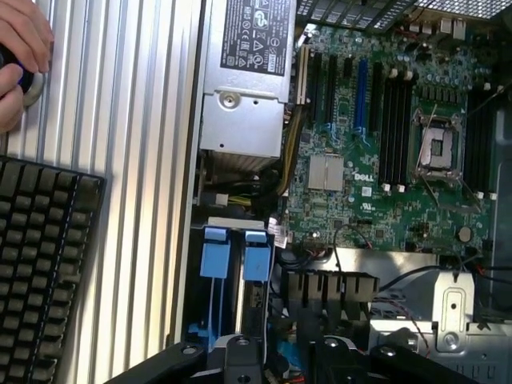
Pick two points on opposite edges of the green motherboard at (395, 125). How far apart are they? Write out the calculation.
Physical size ≈ 28.4 cm
Edges: (385, 250), (403, 35)
Apparent size = √((403 - 385)² + (250 - 35)²) = 216 px
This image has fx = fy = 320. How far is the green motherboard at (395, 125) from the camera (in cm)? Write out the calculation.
Distance from the camera = focal length × physical size / apparent size = 320 × 28.4 / 216 = 42.1 cm
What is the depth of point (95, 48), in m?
0.385
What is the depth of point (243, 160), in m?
0.270
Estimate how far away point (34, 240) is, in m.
0.339
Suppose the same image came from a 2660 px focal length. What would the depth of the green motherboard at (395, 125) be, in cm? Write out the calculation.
Distance from the camera = focal length × physical size / apparent size = 2660 × 28.4 / 216 = 349.7 cm
